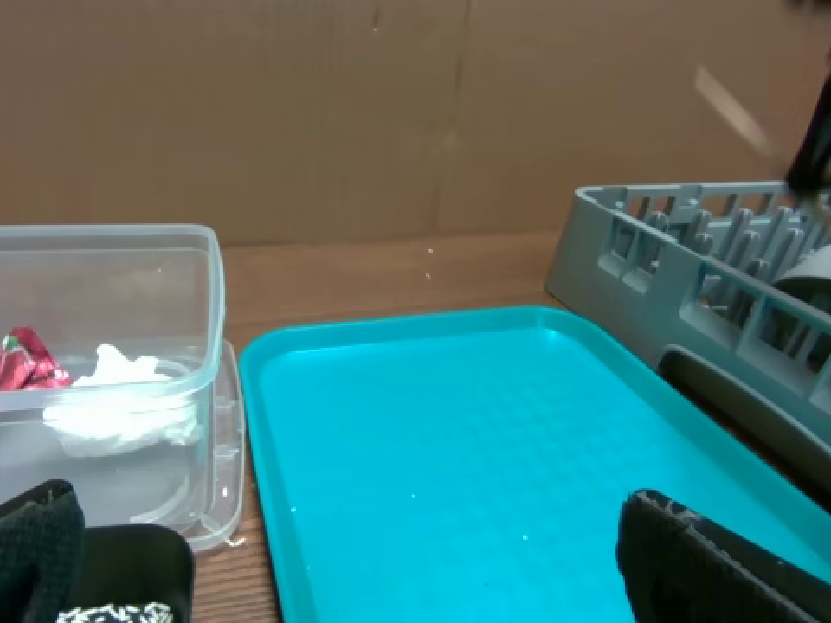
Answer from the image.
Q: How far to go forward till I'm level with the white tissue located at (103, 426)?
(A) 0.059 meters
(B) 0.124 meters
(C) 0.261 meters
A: (B)
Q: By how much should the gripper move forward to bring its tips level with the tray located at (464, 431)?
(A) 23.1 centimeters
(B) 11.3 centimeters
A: (A)
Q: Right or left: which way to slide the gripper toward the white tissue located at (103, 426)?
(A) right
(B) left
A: (B)
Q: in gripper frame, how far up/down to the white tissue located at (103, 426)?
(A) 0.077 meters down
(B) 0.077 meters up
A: (A)
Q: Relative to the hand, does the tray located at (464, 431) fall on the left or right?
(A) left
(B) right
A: (B)
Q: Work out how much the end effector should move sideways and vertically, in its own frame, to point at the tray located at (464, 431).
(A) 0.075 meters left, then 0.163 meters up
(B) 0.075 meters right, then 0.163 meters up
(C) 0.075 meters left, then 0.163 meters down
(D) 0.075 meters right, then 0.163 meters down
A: (D)
